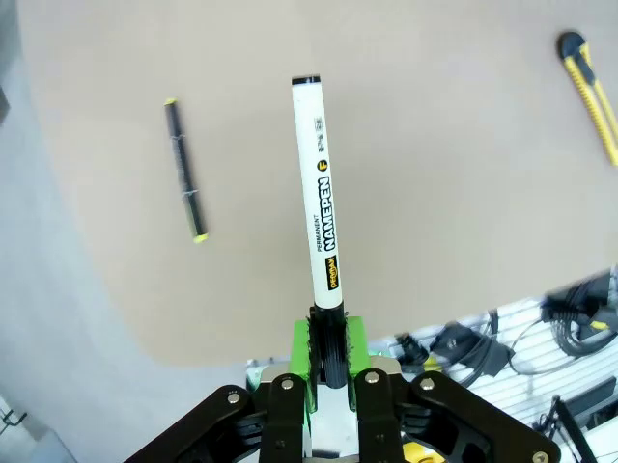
Q1. Depth ordering question: the surface at (244,185) in front of the black marker at pixel (323,203) relative to the camera?
A1. no

Q2. What is the depth value of the surface at (326,233), in centimeters?
A2. roughly 11.6 centimetres

Q3. Distance between the surface at (502,227) and the black marker at pixel (323,203) please
In centimeters, please.
A3. roughly 25.4 centimetres

